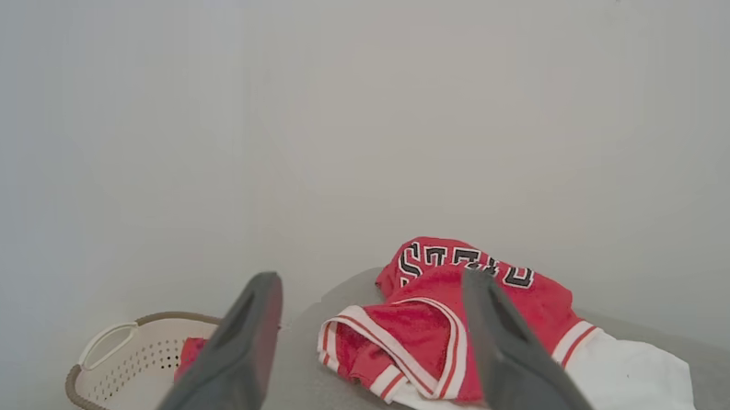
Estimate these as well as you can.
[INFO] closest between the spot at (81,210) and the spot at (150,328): the spot at (81,210)
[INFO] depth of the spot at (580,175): 60.6 cm
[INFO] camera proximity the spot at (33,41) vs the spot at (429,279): the spot at (429,279)
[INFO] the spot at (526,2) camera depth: 56.5 cm
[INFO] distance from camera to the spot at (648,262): 60.4 cm
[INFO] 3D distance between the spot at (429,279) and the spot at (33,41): 51.7 cm
